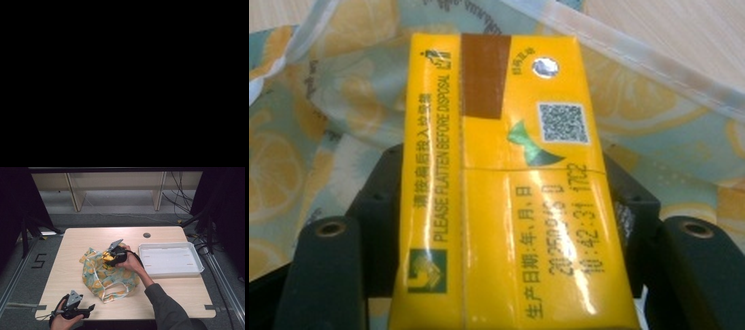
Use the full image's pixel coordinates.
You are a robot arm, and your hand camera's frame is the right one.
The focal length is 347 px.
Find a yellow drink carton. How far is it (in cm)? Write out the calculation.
Location: (511, 194)
Opposite edges: (402, 184), (609, 184)
Size in pixels = 609 - 402 = 207 px
Physical size ~ 4.2 cm
Distance = focal length * physical size / size in pixels = 347 * 4.2 / 207 = 7.0 cm
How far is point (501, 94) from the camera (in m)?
0.08
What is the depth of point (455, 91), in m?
0.08
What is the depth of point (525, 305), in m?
0.06
